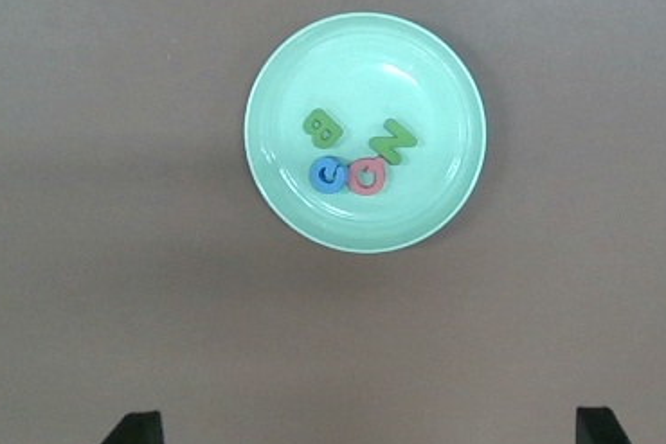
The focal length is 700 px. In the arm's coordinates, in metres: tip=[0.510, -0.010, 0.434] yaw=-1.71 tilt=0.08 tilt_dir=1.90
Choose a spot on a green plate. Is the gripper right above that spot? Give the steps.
Green plate: at (366, 133)
Spot straight below the gripper: (434, 161)
Error right in the image ≈ -0.057 m
Error up in the image ≈ 0.024 m
Image right, in the arm's axes = (cos(yaw), sin(yaw)) = (cos(-1.71), sin(-1.71)) = (-0.139, -0.990)
Image up, in the arm's axes = (-sin(yaw), cos(yaw)) = (0.990, -0.139)
Move = error right * image right + error up * image up = -0.057 * (-0.139, -0.990) + 0.024 * (0.990, -0.139) = (0.032, 0.053) m
Target = tip + move = (0.510, -0.010) + (0.032, 0.053) = (0.542, 0.043) m
Length of the move = sqrt(0.032^2 + 0.053^2) = 0.062 m
Lined up (within 0.02 m)? 0.062 >= 0.02, so no
